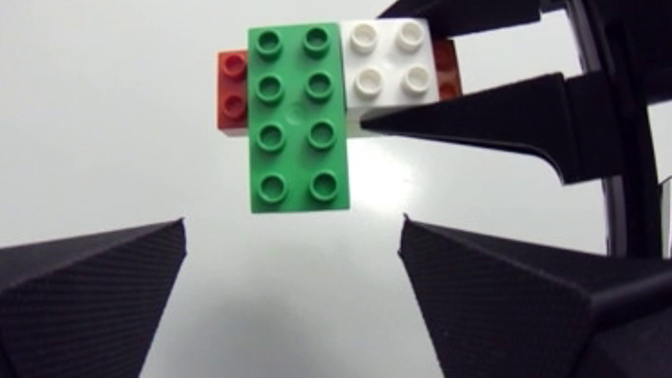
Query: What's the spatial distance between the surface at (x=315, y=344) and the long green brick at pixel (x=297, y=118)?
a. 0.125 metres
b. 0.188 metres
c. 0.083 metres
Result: b.
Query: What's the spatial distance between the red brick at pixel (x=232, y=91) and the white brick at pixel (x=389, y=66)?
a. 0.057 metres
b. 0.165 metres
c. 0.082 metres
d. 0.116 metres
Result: a.
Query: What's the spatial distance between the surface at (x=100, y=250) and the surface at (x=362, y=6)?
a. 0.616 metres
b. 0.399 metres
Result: b.
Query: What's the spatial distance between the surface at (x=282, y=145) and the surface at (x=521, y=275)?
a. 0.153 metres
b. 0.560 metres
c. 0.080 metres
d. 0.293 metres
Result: c.
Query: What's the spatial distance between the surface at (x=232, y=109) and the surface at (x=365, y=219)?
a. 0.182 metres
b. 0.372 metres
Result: a.
